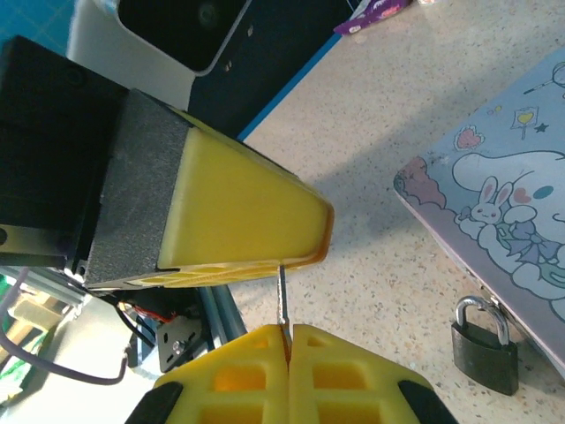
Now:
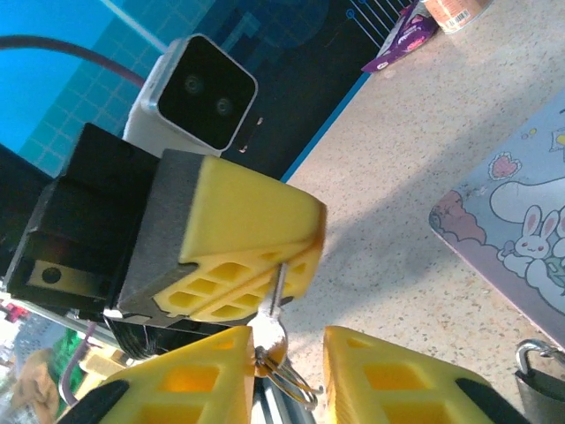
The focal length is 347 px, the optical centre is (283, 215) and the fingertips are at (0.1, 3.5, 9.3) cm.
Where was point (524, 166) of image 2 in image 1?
[487, 140]
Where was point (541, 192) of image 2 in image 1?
[499, 164]
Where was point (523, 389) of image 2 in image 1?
[456, 339]
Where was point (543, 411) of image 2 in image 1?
[470, 355]
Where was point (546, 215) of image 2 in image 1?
[501, 186]
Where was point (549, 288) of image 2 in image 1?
[497, 249]
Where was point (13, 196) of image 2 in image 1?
out of view
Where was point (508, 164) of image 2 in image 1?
[473, 137]
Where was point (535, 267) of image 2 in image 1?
[487, 231]
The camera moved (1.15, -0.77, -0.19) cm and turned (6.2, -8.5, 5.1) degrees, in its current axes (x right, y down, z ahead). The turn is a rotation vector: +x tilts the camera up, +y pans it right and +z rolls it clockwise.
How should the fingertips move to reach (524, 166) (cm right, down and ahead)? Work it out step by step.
Same point in image 1: (487, 140)
Lens distortion: small
With the camera's turn undone = (487, 140) rotated by (-6.2, 8.5, -5.1) degrees = (551, 151)
Disparity in x = 551 - 524 = 27 px
Pixels from centre = 551 - 283 = 268 px
Depth = (focal length * move right - pixels from centre * move ahead) / disparity = (347 * 1.15 - 268 * (-0.19)) / 27 = (399.05 - (-50.92)) / 27 = 449.97 / 27 = 16.7 cm
Right of the camera: about 11.8 cm
Down from the camera: about -2.4 cm
Offset = (right, down, depth) - fingertips = (11.8, -2.4, 16.7) - (0.1, 3.5, 9.3) = (11.7, -5.9, 7.4) cm
Is that point where the fingertips would close? no
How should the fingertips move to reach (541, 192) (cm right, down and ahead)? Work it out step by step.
Same point in image 1: (499, 164)
Lens distortion: small
With the camera's turn undone = (499, 164) rotated by (-6.2, 8.5, -5.1) degrees = (570, 175)
Disparity in x = 570 - 541 = 29 px
Pixels from centre = 570 - 283 = 287 px
Depth = (focal length * move right - pixels from centre * move ahead) / disparity = (347 * 1.15 - 287 * (-0.19)) / 29 = (399.05 - (-54.53)) / 29 = 453.58 / 29 = 15.6 cm
Right of the camera = (x - centre x) * depth / focal length = (541 - 283) * 15.6 / 347 = 11.6 cm
Down from the camera = (y - centre y) * depth / focal length = (192 - 215) * 15.6 / 347 = -1.0 cm
Offset = (right, down, depth) - fingertips = (11.6, -1.0, 15.6) - (0.1, 3.5, 9.3) = (11.5, -4.5, 6.3) cm
Is that point where the fingertips would close? no
